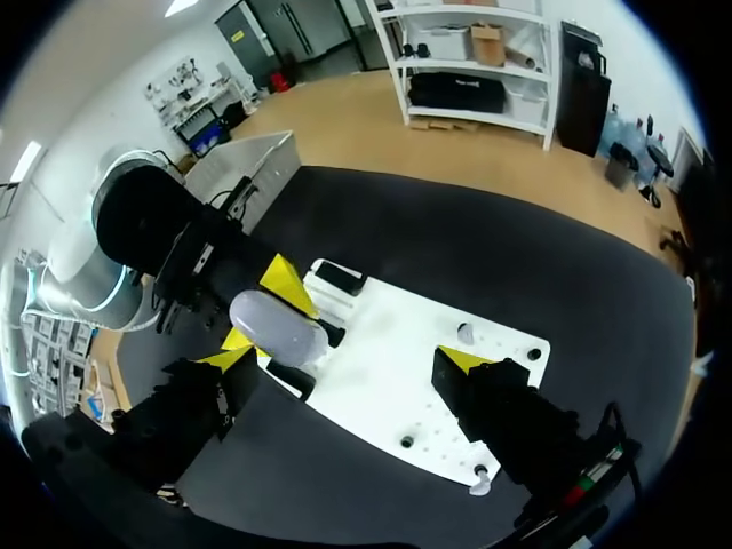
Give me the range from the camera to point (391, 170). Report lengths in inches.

59.4 inches

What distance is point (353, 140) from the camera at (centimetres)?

183.3 centimetres

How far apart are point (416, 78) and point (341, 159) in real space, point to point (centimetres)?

94.1 centimetres

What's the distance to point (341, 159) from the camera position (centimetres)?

173.5 centimetres

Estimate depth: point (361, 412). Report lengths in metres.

0.206 metres

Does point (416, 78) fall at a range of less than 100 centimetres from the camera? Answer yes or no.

No

